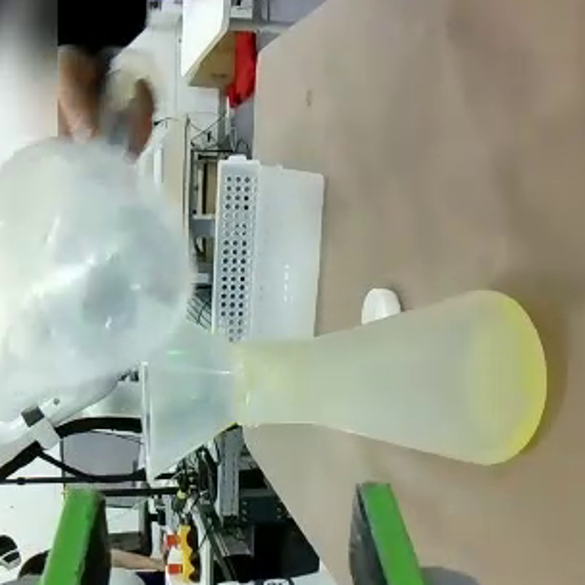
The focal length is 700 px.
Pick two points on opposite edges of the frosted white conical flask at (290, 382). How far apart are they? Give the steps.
Actual span ≈ 22.3 cm
Opposite edges: (145, 386), (546, 375)
Span in pixels = √((546 - 145)² + (386 - 375)²) = 401 px
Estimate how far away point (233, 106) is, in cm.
462.2
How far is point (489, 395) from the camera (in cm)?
35.2
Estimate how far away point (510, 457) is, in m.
0.38
